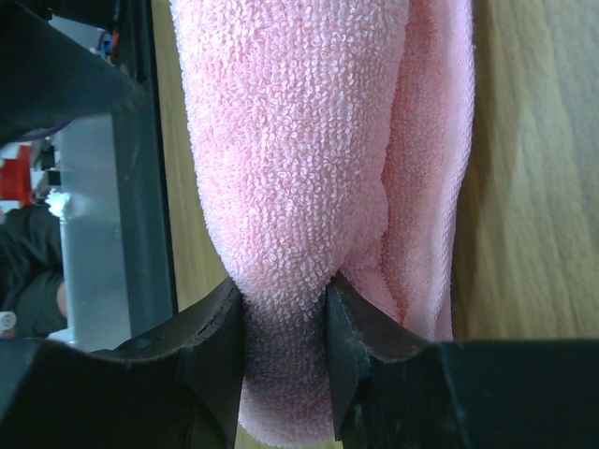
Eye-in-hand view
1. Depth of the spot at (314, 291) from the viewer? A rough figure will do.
Roughly 112 millimetres.
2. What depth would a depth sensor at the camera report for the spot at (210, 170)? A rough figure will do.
104 millimetres.
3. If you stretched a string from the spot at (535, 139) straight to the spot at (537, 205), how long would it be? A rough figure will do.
Roughly 19 millimetres.
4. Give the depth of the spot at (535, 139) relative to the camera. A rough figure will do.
The depth is 104 millimetres.
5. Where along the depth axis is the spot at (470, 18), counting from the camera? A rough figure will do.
Its depth is about 107 millimetres.
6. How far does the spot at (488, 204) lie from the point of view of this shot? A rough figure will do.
Estimated at 115 millimetres.
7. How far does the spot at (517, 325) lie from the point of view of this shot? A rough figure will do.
112 millimetres, roughly.
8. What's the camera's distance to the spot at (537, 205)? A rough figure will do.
About 105 millimetres.
